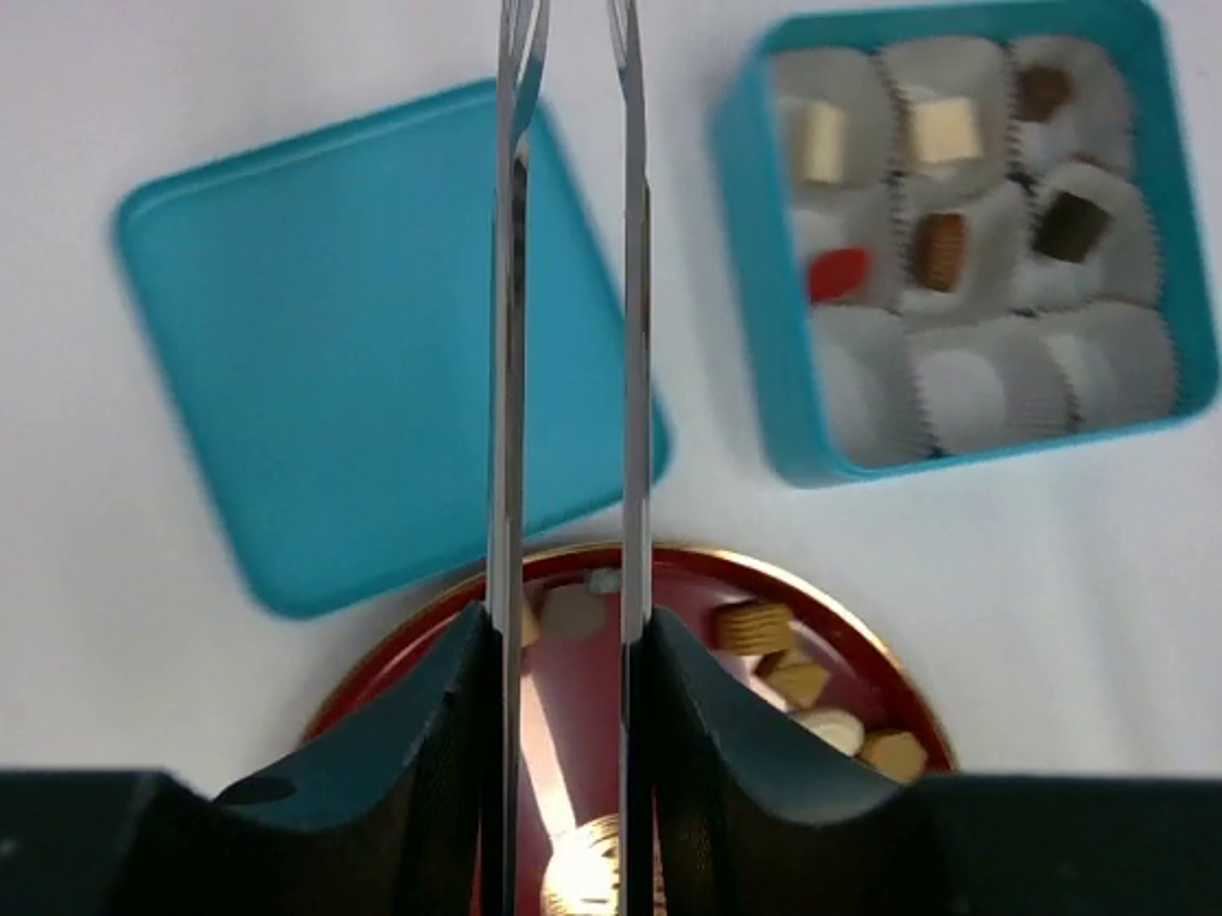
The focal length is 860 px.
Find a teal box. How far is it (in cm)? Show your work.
Pixel: (805, 438)
Opposite edges: (732, 265), (1189, 187)
Size in the image = √((1189 − 732)² + (265 − 187)²) = 464 px
Physical size ≈ 19.7 cm
Distance = focal length × physical size / size in the image = 860 × 19.7 / 464 = 36.5 cm
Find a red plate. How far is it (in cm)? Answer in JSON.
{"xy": [698, 580], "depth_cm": 36.4}
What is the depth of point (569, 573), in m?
0.35
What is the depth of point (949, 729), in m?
0.39
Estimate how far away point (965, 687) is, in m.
0.39
